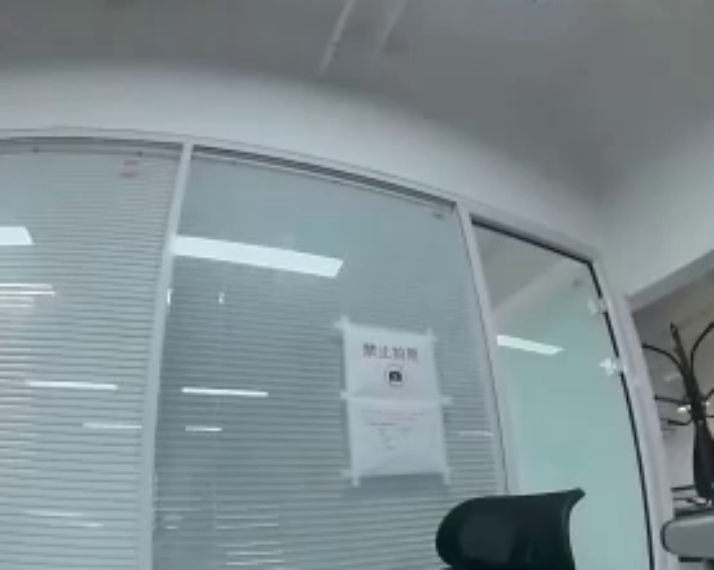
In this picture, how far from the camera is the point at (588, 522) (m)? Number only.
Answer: 1.231
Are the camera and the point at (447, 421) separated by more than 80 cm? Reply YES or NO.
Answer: YES
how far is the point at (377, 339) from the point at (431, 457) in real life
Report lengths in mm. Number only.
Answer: 402
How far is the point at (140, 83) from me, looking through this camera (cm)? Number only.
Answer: 149.3
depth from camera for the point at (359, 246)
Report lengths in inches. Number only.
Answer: 55.1
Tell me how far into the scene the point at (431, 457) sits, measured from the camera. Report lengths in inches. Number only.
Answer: 41.5
